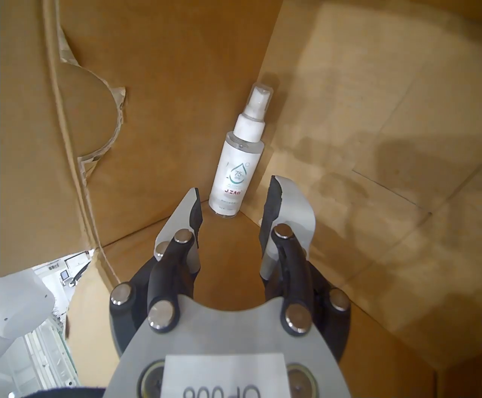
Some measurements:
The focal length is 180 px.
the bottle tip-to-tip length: 5.4 in
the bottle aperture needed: 1.4 in
